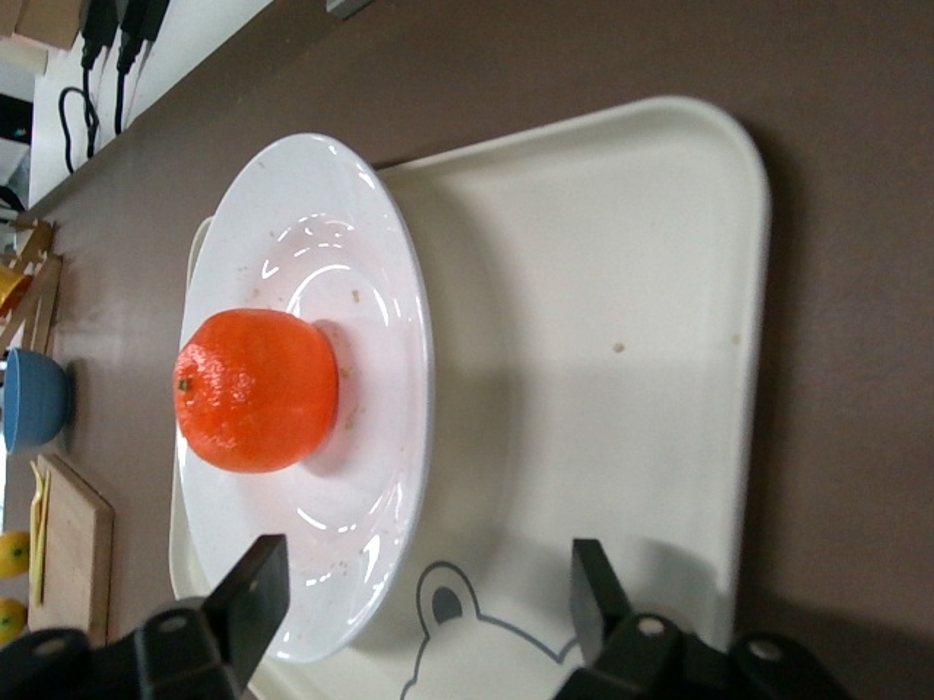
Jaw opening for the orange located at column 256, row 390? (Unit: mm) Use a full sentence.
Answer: A grasp on the orange located at column 256, row 390 requires a jaw opening of about 68 mm.
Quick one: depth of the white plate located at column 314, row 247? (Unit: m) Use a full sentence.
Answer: The depth of the white plate located at column 314, row 247 is 0.265 m.
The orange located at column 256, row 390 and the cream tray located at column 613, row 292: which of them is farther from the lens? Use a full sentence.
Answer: Of the pair the orange located at column 256, row 390 and the cream tray located at column 613, row 292, the one farther out is the orange.
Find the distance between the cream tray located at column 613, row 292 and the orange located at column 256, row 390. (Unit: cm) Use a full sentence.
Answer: The orange located at column 256, row 390 lies at a distance from the cream tray located at column 613, row 292 of about 14.5 cm.
